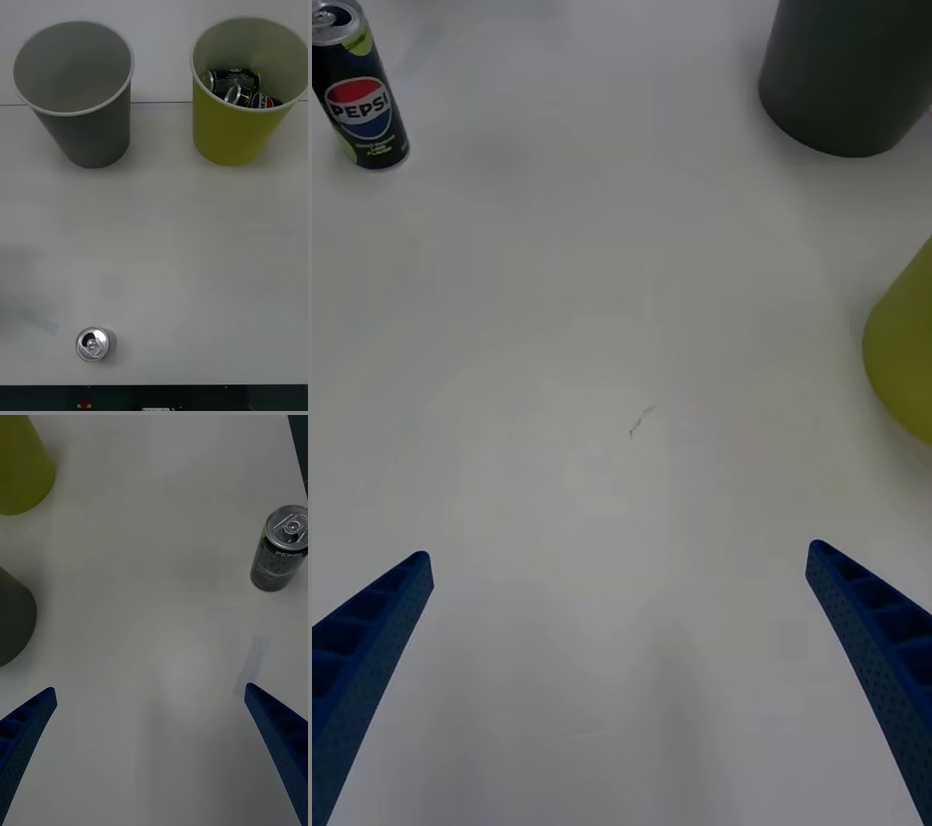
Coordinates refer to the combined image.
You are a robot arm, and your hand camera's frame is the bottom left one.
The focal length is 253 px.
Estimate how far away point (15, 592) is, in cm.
35.7
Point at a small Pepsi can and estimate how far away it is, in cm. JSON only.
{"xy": [280, 548], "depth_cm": 24.9}
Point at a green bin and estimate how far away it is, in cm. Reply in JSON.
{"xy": [21, 468], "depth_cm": 41.8}
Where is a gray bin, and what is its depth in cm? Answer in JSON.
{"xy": [13, 614], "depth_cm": 34.7}
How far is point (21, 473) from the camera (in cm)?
42.4
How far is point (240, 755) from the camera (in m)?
0.285
